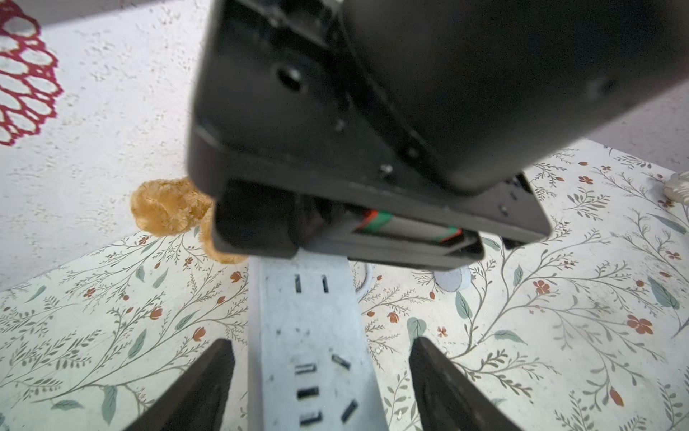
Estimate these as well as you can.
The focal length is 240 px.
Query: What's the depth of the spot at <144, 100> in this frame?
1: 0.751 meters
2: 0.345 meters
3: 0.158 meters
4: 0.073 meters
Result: 2: 0.345 meters
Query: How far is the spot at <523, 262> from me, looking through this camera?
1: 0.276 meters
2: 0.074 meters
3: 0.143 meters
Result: 1: 0.276 meters
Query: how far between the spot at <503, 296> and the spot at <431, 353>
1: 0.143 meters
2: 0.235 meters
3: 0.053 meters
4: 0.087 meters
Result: 2: 0.235 meters
